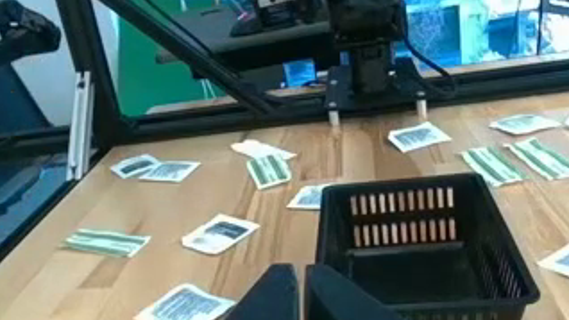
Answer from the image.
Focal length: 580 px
Question: Between pixel (24,195) and pixel (34,136), how far is it, in inches?
Answer: Roughly 7 inches in a straight line.

Question: Would you say pixel (228,231) or pixel (24,195) is farther from the camera?
Answer: That would be pixel (24,195).

Question: Depth reading at pixel (314,181), in inches?
Answer: Around 23 inches.

Question: How far apart, point to point, are pixel (242,272) and pixel (228,231), in inches?
Answer: About 3 inches.

Question: does pixel (242,272) sit further than 40 inches away from the lens
Reply YES or NO.
Answer: NO

Question: Checking: how far is pixel (34,136) from my camera right now, in inches?
Answer: I'd estimate 33 inches.

Question: Give the 3D distance separating pixel (27,136) and pixel (512,186). I need it in inches.
Answer: 26 inches or so.

Question: How far is pixel (512,186) from where the picture was taken, in inches?
Answer: The camera is 20 inches from pixel (512,186).

